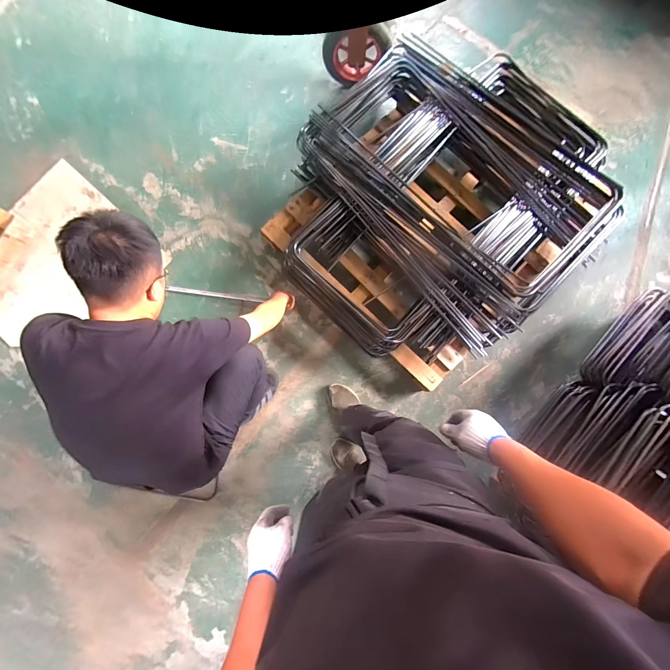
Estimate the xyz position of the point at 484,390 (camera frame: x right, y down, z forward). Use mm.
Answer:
(673, 249, 1394)

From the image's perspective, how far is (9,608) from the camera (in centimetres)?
123.5

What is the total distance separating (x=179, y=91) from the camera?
1490 mm

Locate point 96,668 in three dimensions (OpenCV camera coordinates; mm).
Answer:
(-955, 1334, 1239)

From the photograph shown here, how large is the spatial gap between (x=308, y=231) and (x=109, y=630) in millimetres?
1817

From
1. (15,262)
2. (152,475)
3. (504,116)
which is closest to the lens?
(152,475)

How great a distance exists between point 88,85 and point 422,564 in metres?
2.267

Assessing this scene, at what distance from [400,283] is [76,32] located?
198.2 centimetres

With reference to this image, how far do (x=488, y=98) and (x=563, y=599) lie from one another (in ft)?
5.142

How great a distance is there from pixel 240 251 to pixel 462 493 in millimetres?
1350

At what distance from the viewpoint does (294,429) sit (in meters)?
1.381

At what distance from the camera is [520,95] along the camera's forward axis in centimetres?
123.8

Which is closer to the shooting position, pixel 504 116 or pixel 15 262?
pixel 504 116

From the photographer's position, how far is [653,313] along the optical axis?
1.177 meters

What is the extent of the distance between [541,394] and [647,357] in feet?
1.351

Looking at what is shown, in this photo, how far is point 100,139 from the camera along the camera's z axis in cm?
149.2

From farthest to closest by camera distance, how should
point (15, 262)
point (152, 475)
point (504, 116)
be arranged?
point (15, 262)
point (504, 116)
point (152, 475)

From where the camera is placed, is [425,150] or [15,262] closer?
[425,150]

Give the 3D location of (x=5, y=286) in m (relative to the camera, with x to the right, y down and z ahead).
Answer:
(-1.476, -0.217, 1.386)

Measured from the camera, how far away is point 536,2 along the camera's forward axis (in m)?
1.376

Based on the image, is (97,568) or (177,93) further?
(177,93)

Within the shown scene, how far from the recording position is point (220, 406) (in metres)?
0.955

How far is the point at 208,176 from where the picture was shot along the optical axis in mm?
1481
